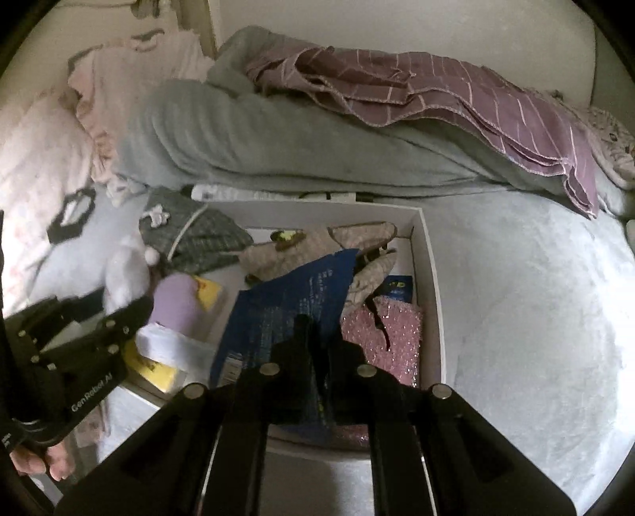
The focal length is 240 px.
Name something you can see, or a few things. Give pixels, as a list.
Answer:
- blue packet [285,301]

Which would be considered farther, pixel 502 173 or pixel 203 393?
pixel 502 173

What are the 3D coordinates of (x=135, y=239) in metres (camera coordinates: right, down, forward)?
(-0.152, -0.019, 0.165)

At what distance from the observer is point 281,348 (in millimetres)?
90

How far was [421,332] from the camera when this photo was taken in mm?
152

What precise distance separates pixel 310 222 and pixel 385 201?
0.094 meters

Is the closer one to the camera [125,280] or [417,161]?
[125,280]

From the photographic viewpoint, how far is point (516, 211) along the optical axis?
0.250 meters

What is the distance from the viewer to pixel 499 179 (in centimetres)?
26.5

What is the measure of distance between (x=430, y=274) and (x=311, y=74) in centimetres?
25.4

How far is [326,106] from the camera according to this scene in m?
0.224

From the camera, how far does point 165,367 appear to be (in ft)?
0.473

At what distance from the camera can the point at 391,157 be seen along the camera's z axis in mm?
234

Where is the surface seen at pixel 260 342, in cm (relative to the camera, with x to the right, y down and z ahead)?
(-3.2, 4.7, 13.4)

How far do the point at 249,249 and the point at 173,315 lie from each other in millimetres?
80

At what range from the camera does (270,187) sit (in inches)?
10.65

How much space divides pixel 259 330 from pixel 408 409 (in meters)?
0.099

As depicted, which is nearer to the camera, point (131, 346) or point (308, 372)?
point (308, 372)
